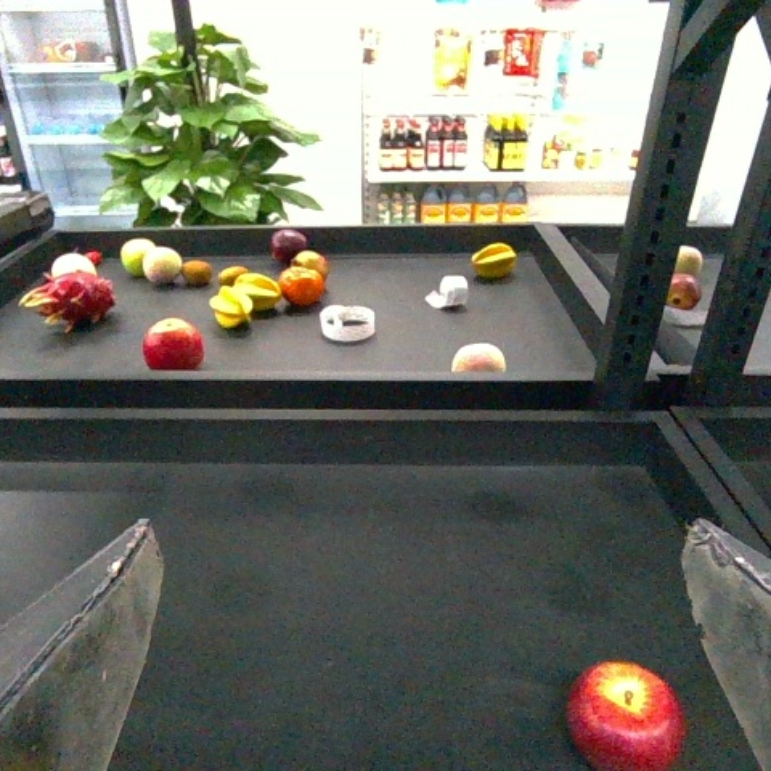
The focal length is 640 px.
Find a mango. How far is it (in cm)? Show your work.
Pixel: (479, 358)
Endpoints: (453, 358), (503, 356)
Size in the image = √((503 − 453)² + (358 − 356)²) = 50 px
Actual size ≈ 7.4 cm
Depth = focal length × actual size / size in the image = 640 × 7.4 / 50 = 94.7 cm
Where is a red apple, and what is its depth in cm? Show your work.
Pixel: (174, 341)
Endpoints: (142, 344), (203, 344)
Size in the image = 203 − 142 = 61 px
Actual size ≈ 9.4 cm
Depth = focal length × actual size / size in the image = 640 × 9.4 / 61 = 98.6 cm
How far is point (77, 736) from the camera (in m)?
0.079
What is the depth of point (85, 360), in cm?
107.6
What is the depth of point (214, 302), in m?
1.178
